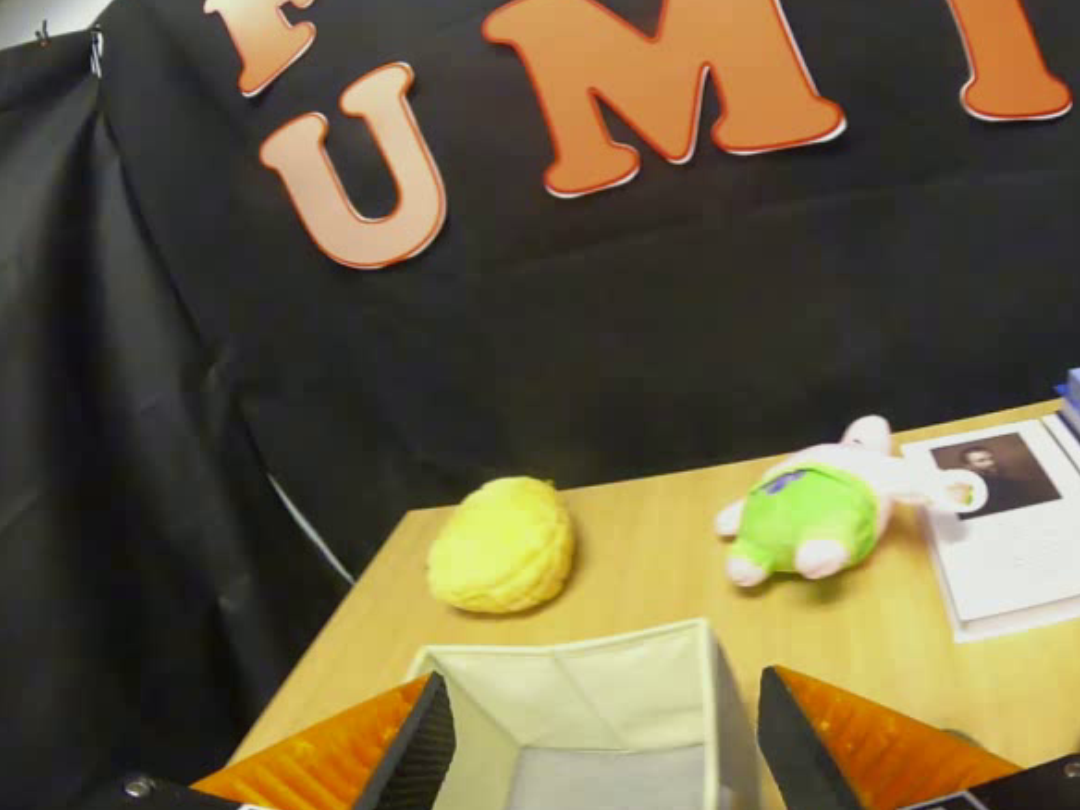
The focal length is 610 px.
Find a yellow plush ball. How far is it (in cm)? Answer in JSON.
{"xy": [503, 542], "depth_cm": 58.9}
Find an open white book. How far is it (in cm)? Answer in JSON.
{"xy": [1029, 526], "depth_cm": 42.2}
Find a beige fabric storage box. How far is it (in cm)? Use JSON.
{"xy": [677, 687], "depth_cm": 32.8}
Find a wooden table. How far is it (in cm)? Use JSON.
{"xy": [1064, 664], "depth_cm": 31.8}
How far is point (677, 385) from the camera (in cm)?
80.9
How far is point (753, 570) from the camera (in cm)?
49.7
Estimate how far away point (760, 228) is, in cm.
66.7
